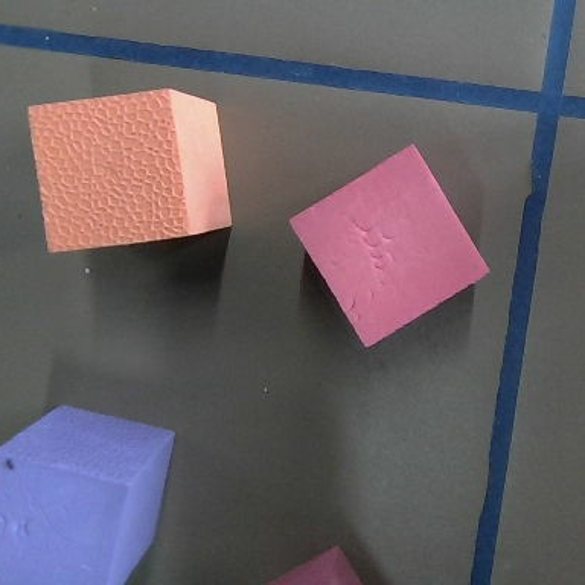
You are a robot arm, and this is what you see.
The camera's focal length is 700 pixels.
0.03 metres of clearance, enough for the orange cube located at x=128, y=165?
nope
